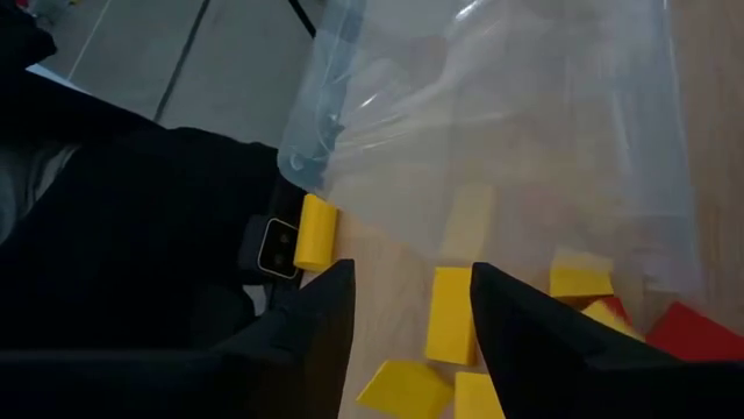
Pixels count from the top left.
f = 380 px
Knock the red block at (x=686, y=335) into the yellow block at (x=450, y=341): which way does the yellow block at (x=450, y=341) go on camera, right or left?
Answer: left
Suppose the red block at (x=686, y=335) is dragged straight away from the yellow block at (x=450, y=341). Which way does it move in the camera's view, left or right?
Answer: right
